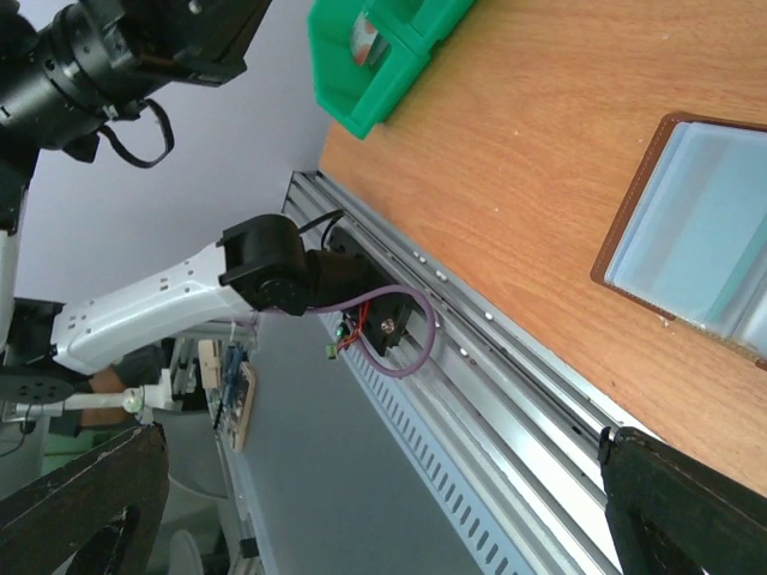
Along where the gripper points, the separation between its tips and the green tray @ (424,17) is 41 cm.
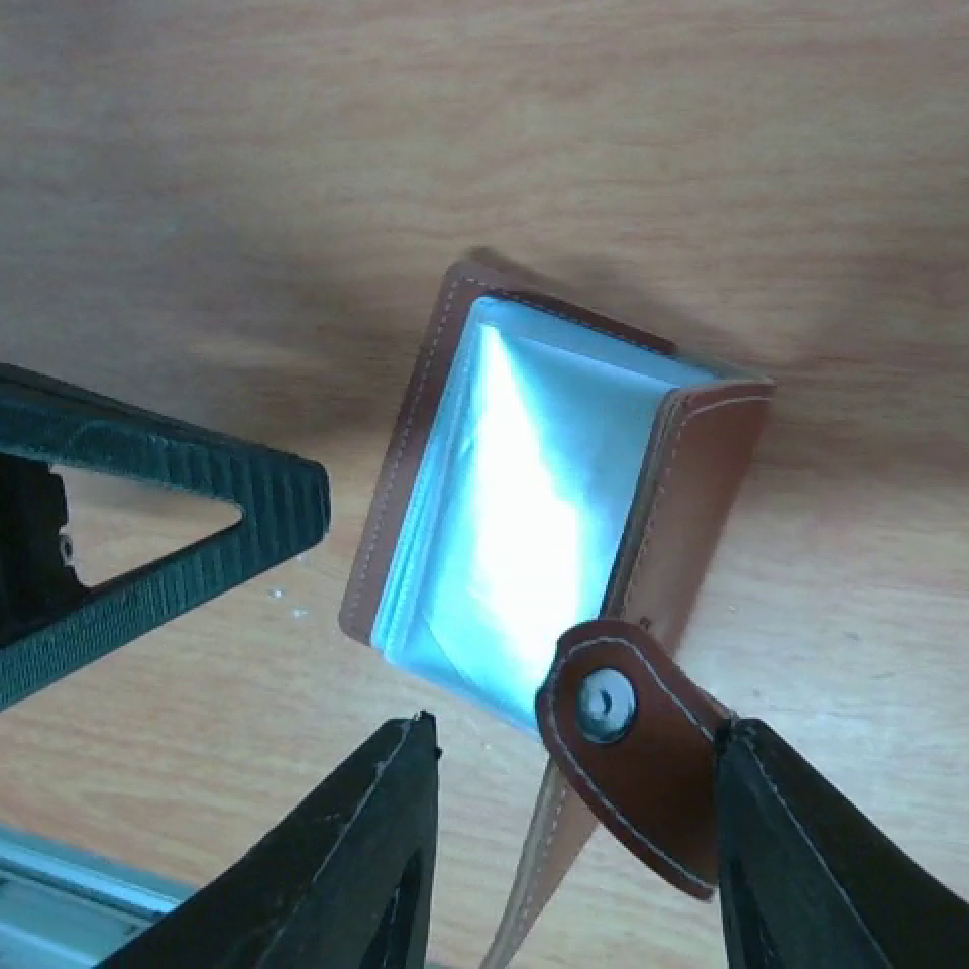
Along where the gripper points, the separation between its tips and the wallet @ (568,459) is 8 cm.
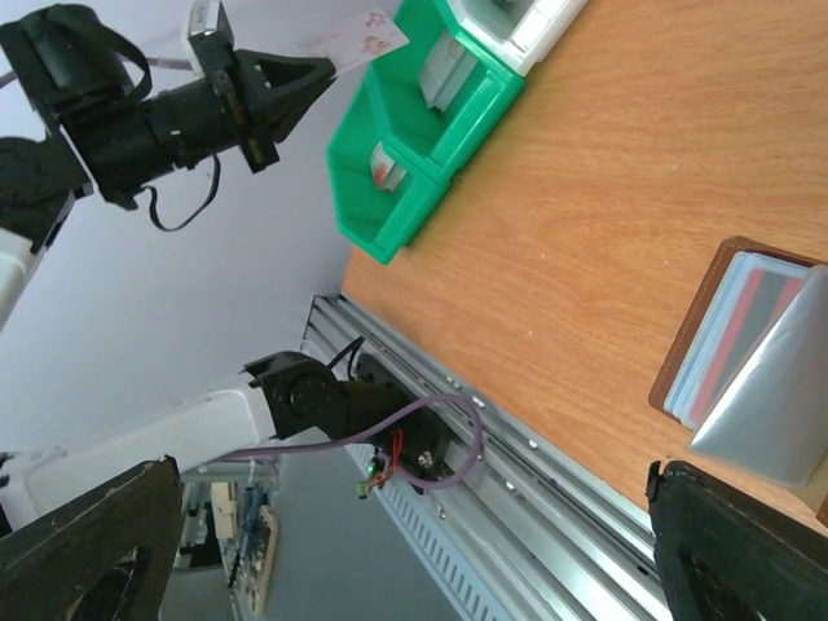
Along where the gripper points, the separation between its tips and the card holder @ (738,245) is 19 cm.
